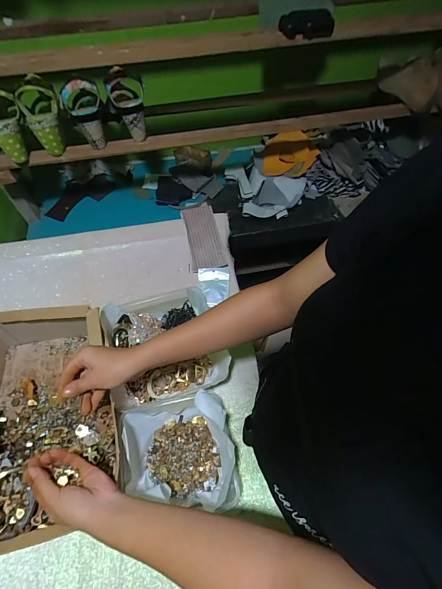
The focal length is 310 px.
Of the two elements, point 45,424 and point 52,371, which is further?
point 52,371

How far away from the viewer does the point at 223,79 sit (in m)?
1.029

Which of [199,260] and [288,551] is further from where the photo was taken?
[199,260]

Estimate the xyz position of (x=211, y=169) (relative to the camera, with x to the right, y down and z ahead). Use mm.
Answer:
(-35, -449, 1098)

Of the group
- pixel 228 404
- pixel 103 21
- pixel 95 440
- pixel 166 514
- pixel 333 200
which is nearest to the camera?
pixel 166 514

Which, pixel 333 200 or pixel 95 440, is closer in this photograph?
pixel 95 440

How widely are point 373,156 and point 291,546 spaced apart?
3.521 feet

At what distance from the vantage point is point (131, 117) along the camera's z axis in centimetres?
70.6

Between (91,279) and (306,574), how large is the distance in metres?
0.623

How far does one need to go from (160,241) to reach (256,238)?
1.092 ft

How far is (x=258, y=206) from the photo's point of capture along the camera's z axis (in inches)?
38.46

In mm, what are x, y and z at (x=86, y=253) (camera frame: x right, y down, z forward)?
(-315, -97, 715)

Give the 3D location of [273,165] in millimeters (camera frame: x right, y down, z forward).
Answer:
(167, -410, 972)

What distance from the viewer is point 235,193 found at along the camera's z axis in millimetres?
1032

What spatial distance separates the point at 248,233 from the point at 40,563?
82.9 centimetres

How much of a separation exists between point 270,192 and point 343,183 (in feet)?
0.849

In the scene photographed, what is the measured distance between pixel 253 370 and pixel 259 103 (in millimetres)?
797

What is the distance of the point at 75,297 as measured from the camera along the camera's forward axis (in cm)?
67.3

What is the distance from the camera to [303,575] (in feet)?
0.815

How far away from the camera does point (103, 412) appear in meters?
0.490

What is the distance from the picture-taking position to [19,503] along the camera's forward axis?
17.38 inches

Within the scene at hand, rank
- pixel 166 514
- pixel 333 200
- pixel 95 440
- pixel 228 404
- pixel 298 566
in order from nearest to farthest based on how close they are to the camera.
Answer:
pixel 298 566 < pixel 166 514 < pixel 95 440 < pixel 228 404 < pixel 333 200

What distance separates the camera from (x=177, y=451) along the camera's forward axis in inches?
19.32
